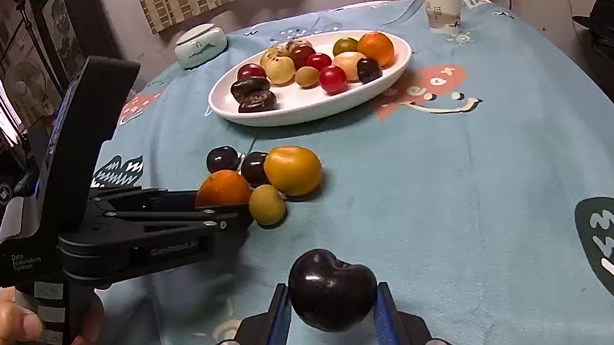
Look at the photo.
How much is the width of the small yellow fruit @ (266,205) in m? Number only.
Answer: 0.025
how far apart the white oval plate @ (320,105) and the teal patterned cloth @ (457,207)
Use m. Number only.
Answer: 0.147
Estimate depth: the teal patterned cloth. Use m. Number only.
Answer: 0.181
